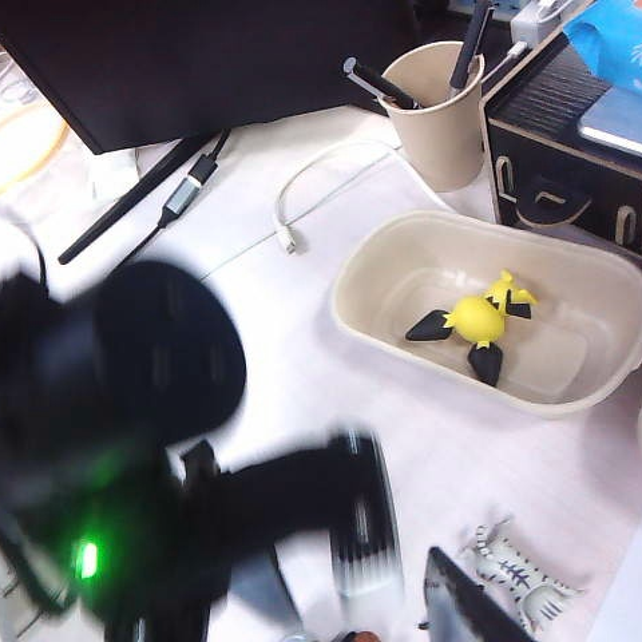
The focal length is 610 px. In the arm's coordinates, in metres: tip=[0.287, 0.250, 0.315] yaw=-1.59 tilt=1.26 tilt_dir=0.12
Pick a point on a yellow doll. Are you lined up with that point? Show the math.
Yellow doll: pixel (476, 321)
Where the gripper would land, going straight down: below the image
Offset right in the image: about 0.057 m
Offset up in the image: about 0.220 m
Image right, in the arm's axes = (cos(yaw), sin(yaw)) = (cos(-1.59), sin(-1.59)) = (-0.019, -1.000)
Image up, in the arm's axes = (-sin(yaw), cos(yaw)) = (1.000, -0.019)
Move = offset right * image right + offset up * image up = 0.057 * (-0.019, -1.000) + 0.220 * (1.000, -0.019) = (0.219, -0.061) m
Goal = tip + move = (0.287, 0.250) + (0.219, -0.061) = (0.506, 0.189) m
Distance to move = sqrt(0.219^2 + (-0.061)^2) = 0.227 m
Lined up (within 0.02 m)? 0.227 >= 0.02, so no
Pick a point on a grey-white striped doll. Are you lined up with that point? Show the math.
Grey-white striped doll: pixel (511, 570)
Where the gripper would land, going straight down: below the image
Offset right in the image: about 0.042 m
Offset up in the image: about 0.072 m
Image right, in the arm's axes = (cos(yaw), sin(yaw)) = (cos(-1.59), sin(-1.59)) = (-0.019, -1.000)
Image up, in the arm's axes = (-sin(yaw), cos(yaw)) = (1.000, -0.019)
Move = offset right * image right + offset up * image up = 0.042 * (-0.019, -1.000) + 0.072 * (1.000, -0.019) = (0.071, -0.043) m
Goal = tip + move = (0.287, 0.250) + (0.071, -0.043) = (0.358, 0.207) m
Distance to move = sqrt(0.071^2 + (-0.043)^2) = 0.083 m
Lined up (within 0.02 m)? 0.083 >= 0.02, so no
